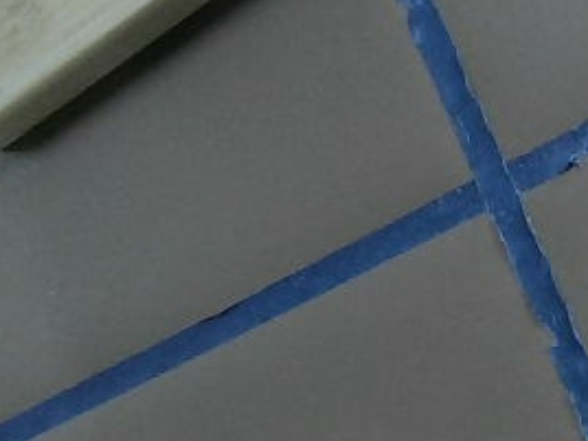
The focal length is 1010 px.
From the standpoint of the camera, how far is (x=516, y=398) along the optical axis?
27.3 centimetres

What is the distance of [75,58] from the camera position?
338 mm

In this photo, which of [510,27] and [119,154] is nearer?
[510,27]

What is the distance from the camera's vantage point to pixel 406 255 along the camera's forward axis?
29.3 centimetres

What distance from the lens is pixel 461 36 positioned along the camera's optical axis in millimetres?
291

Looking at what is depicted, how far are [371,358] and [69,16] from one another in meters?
0.145

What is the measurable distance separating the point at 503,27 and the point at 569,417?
11.0 centimetres

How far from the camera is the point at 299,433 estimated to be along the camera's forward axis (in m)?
0.305

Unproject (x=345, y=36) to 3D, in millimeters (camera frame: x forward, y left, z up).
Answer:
(309, -16, 54)

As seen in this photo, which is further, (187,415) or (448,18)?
(187,415)

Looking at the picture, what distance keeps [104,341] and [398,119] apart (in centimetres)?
12.3

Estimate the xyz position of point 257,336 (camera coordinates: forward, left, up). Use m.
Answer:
(0.315, 0.011, -0.036)

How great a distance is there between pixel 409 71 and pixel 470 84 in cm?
1.9

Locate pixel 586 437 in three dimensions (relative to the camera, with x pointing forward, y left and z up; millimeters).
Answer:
(262, -78, -58)

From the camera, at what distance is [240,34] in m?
0.327

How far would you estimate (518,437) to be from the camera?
0.272 meters

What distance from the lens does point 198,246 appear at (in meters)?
0.327

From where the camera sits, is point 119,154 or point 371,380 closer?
point 371,380

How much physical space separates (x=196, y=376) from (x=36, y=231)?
7.9cm

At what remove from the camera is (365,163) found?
30.2cm

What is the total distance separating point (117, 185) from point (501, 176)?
0.428 feet
